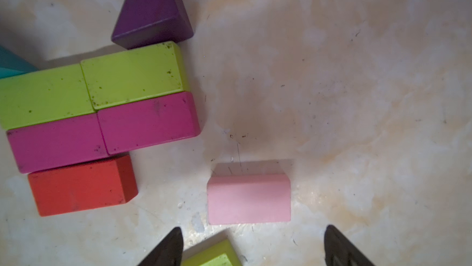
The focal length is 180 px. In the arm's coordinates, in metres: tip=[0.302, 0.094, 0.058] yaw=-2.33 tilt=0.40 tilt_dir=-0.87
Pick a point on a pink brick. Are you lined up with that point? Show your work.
Pink brick: at (252, 198)
Going straight down, the gripper lands at: (250, 207)
Gap right in the image ≈ 0.002 m
Gap up in the image ≈ 0.006 m
Image right, in the arm's axes = (cos(yaw), sin(yaw)) = (cos(-2.33), sin(-2.33)) = (-0.688, -0.725)
Image up, in the arm's axes = (-sin(yaw), cos(yaw)) = (0.725, -0.688)
Move = gap right × image right + gap up × image up = 0.002 × (-0.688, -0.725) + 0.006 × (0.725, -0.688) = (0.003, -0.006) m
Goal = tip + move = (0.302, 0.094) + (0.003, -0.006) = (0.305, 0.088) m
Length of the move = √(0.003² + (-0.006)²) = 0.007 m
Lined up (within 0.02 m)? 0.007 < 0.02, so yes
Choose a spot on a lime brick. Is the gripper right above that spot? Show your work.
Lime brick: at (140, 73)
Going straight down, the gripper lands at: (250, 207)
Gap right in the image ≈ -0.071 m
Gap up in the image ≈ 0.085 m
Image right, in the arm's axes = (cos(yaw), sin(yaw)) = (cos(-2.33), sin(-2.33)) = (-0.688, -0.725)
Image up, in the arm's axes = (-sin(yaw), cos(yaw)) = (0.725, -0.688)
Move = gap right × image right + gap up × image up = -0.071 × (-0.688, -0.725) + 0.085 × (0.725, -0.688) = (0.110, -0.007) m
Goal = tip + move = (0.302, 0.094) + (0.110, -0.007) = (0.412, 0.087) m
Length of the move = √(0.110² + (-0.007)²) = 0.110 m
Lined up (within 0.02 m)? 0.110 ≥ 0.02, so no
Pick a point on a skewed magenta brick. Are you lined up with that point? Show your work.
Skewed magenta brick: at (160, 120)
Going straight down, the gripper lands at: (250, 207)
Gap right in the image ≈ -0.059 m
Gap up in the image ≈ 0.058 m
Image right, in the arm's axes = (cos(yaw), sin(yaw)) = (cos(-2.33), sin(-2.33)) = (-0.688, -0.725)
Image up, in the arm's axes = (-sin(yaw), cos(yaw)) = (0.725, -0.688)
Move = gap right × image right + gap up × image up = -0.059 × (-0.688, -0.725) + 0.058 × (0.725, -0.688) = (0.083, 0.003) m
Goal = tip + move = (0.302, 0.094) + (0.083, 0.003) = (0.385, 0.097) m
Length of the move = √(0.083² + 0.003²) = 0.083 m
Lined up (within 0.02 m)? 0.083 ≥ 0.02, so no
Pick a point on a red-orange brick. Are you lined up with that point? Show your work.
Red-orange brick: at (96, 184)
Going straight down, the gripper lands at: (250, 207)
Gap right in the image ≈ -0.106 m
Gap up in the image ≈ 0.017 m
Image right, in the arm's axes = (cos(yaw), sin(yaw)) = (cos(-2.33), sin(-2.33)) = (-0.688, -0.725)
Image up, in the arm's axes = (-sin(yaw), cos(yaw)) = (0.725, -0.688)
Move = gap right × image right + gap up × image up = -0.106 × (-0.688, -0.725) + 0.017 × (0.725, -0.688) = (0.085, 0.065) m
Goal = tip + move = (0.302, 0.094) + (0.085, 0.065) = (0.387, 0.159) m
Length of the move = √(0.085² + 0.065²) = 0.107 m
Lined up (within 0.02 m)? 0.107 ≥ 0.02, so no
